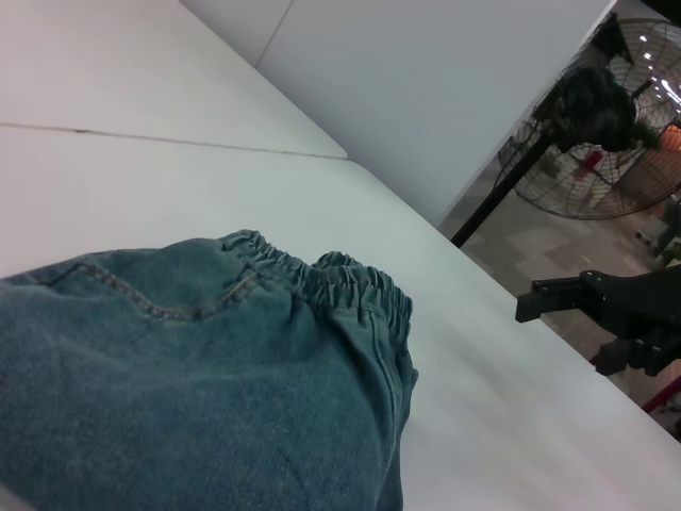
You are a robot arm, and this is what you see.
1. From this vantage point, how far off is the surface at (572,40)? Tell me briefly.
That's 0.839 meters.
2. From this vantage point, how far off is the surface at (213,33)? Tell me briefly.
That's 1.009 meters.
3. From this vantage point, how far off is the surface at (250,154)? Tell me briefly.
That's 0.683 meters.
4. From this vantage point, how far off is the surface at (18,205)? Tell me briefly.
That's 0.390 meters.
